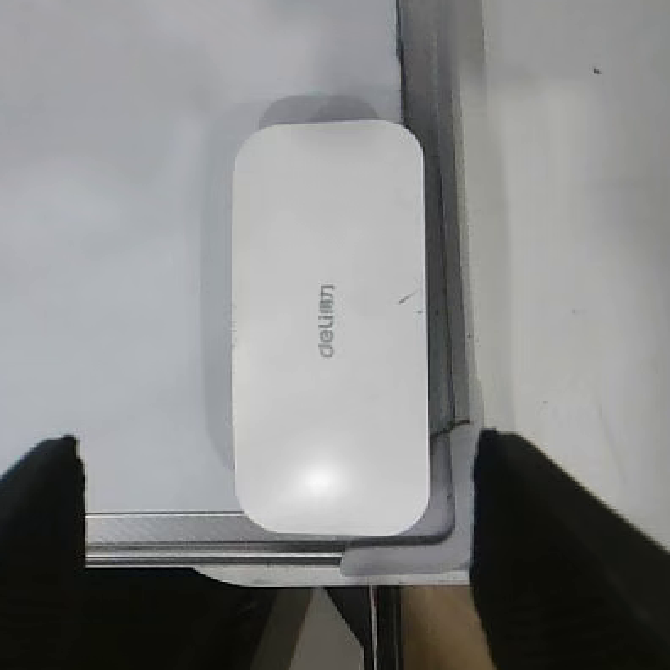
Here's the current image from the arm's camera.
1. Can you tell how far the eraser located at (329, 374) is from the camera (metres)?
About 0.266 m.
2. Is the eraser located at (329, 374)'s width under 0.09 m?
yep
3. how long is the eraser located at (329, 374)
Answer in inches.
Best guess, 5.4 in.
